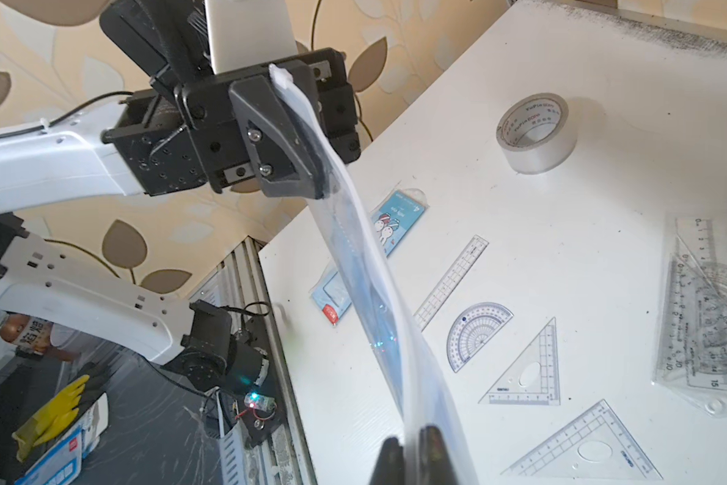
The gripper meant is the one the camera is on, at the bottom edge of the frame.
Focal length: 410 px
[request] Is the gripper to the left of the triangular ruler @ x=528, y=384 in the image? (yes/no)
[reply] yes
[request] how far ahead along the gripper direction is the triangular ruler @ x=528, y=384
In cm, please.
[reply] 24.0 centimeters
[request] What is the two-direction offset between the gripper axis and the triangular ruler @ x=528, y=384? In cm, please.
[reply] right by 12.4 centimeters and down by 22.8 centimeters
